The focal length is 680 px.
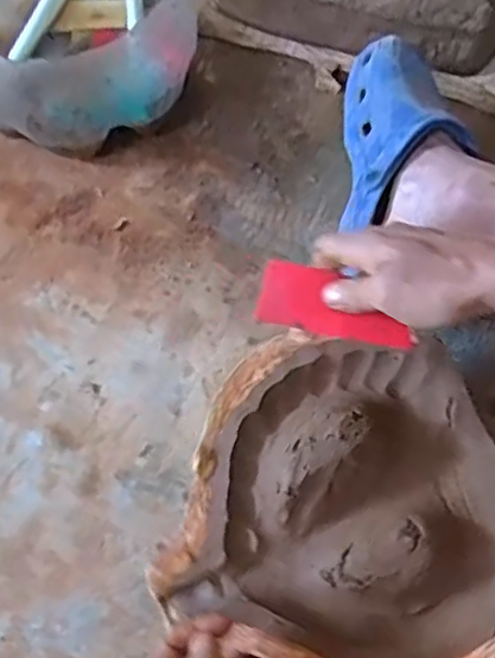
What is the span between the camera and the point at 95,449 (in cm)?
57.0

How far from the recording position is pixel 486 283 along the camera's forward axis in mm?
399

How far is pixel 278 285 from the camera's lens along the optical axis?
0.484 m

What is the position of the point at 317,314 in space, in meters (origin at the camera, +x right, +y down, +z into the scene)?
(0.050, -0.009, 0.480)

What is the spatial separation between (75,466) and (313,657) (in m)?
0.251

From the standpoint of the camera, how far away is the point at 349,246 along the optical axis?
18.15 inches

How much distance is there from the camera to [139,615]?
0.496m

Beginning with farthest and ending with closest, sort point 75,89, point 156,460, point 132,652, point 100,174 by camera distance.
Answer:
point 100,174, point 75,89, point 156,460, point 132,652

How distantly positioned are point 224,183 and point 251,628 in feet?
1.417

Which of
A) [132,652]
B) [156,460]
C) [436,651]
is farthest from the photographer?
[156,460]

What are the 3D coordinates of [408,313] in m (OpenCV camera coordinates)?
(0.102, -0.009, 0.425)

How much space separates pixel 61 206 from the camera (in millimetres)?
707

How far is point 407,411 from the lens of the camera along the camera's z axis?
513 millimetres

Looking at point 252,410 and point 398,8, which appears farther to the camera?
point 398,8

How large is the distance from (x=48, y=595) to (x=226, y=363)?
0.771ft

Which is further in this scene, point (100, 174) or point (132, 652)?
point (100, 174)

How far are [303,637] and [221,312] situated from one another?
298 millimetres

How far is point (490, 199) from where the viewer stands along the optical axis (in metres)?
0.519

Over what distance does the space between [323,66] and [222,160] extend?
156 millimetres

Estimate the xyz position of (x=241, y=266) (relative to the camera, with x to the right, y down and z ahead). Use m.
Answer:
(-0.004, -0.056, 0.650)

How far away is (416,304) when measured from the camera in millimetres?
421

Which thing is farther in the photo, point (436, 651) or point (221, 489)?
point (221, 489)

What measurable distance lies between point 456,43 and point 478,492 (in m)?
0.472
